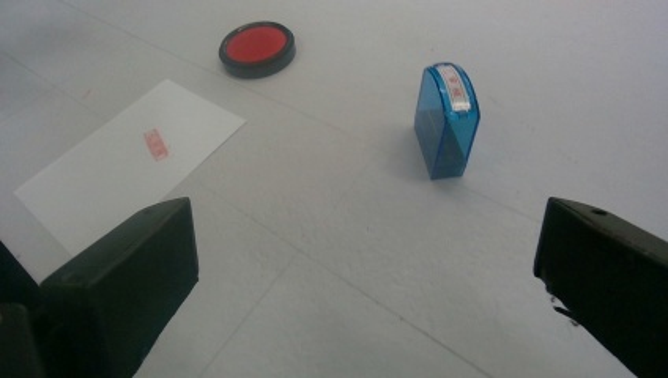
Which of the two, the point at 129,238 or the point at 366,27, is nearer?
the point at 129,238

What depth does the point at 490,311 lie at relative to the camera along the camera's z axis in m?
0.176

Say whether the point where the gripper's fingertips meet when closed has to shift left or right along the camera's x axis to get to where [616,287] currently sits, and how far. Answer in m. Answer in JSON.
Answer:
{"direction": "right", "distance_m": 0.047}

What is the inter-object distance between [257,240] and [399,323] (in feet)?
0.316

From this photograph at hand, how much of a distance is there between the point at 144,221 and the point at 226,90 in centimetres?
24.3

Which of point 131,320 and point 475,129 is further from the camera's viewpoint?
point 475,129

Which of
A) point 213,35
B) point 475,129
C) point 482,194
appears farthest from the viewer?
point 213,35

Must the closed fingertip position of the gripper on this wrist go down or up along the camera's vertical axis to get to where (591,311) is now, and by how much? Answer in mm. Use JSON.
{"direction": "down", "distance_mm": 20}

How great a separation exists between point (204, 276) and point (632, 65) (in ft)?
1.137

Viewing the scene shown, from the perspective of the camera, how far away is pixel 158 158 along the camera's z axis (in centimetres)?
26.0

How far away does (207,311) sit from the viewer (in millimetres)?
191

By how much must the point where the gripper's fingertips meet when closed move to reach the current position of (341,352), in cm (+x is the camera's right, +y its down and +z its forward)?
(-0.5, 7.6, 6.0)

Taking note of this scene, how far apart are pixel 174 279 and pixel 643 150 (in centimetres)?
28.0

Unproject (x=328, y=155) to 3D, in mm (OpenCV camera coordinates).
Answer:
(-3, -24, 244)

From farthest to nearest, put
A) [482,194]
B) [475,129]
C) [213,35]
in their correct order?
1. [213,35]
2. [482,194]
3. [475,129]

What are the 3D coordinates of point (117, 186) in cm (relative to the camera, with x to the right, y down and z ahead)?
(-15.8, -0.1, 24.8)

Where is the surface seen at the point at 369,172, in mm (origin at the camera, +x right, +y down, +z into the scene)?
(24, -11, 232)

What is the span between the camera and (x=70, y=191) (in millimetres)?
250

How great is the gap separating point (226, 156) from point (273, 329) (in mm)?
131

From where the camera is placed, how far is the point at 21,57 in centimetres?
35.6

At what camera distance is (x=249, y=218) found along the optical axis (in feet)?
0.728

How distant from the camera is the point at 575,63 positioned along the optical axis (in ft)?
0.886

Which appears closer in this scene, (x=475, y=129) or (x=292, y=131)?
(x=475, y=129)

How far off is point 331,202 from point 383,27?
19.6 centimetres

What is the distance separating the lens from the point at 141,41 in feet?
1.159

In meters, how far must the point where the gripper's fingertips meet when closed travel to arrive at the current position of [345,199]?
0.110

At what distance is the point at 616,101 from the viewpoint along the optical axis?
0.245 metres
